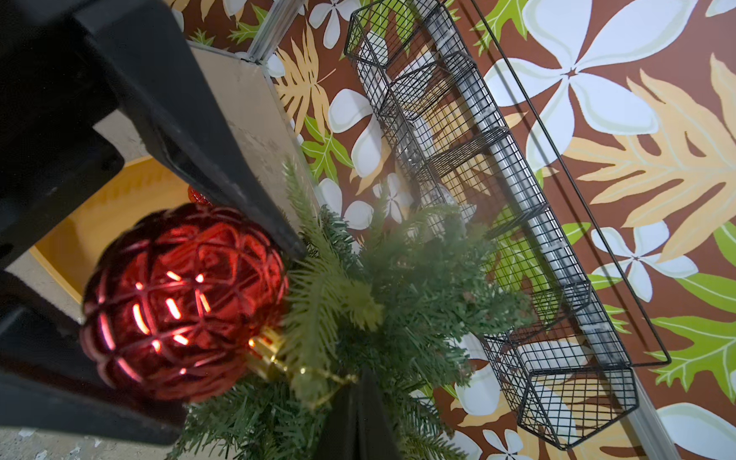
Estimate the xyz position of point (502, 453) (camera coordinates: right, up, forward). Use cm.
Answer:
(25.5, -39.9, 56.6)

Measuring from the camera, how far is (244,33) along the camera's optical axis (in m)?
0.669

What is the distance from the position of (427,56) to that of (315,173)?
35.5cm

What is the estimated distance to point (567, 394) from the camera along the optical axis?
47.8 centimetres

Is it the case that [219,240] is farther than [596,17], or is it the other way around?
[596,17]

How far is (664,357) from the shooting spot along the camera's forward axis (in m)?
0.400

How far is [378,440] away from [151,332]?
0.058 meters

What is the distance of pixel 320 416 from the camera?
157 millimetres

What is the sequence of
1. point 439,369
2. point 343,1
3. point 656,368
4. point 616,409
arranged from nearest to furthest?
1. point 439,369
2. point 656,368
3. point 616,409
4. point 343,1

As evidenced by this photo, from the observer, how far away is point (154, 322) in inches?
2.54

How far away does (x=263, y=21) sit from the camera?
26.09 inches

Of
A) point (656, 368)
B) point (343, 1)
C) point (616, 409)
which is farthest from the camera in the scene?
point (343, 1)

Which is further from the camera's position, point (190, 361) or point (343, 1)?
point (343, 1)

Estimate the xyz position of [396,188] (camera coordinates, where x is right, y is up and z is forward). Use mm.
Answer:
(57, 81, 589)

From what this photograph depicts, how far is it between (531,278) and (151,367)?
0.512 m

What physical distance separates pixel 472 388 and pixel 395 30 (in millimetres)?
655

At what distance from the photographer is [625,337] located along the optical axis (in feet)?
1.373

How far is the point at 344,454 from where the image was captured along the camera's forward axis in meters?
0.062

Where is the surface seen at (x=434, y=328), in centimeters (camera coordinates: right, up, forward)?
(4.1, -5.7, 17.9)

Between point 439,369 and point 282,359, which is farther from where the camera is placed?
point 439,369

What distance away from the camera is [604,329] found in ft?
1.319

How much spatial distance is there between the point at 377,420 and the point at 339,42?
2.234 ft

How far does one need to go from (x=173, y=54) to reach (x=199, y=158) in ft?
0.079
